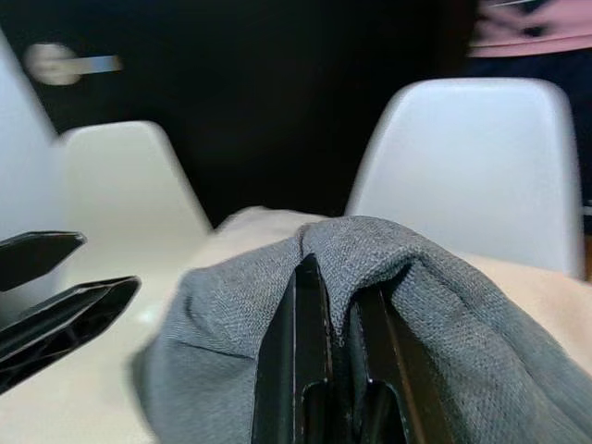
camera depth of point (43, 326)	14.8 cm
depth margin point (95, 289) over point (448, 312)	7.9 cm
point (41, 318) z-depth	15.0 cm
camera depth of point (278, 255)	11.8 cm
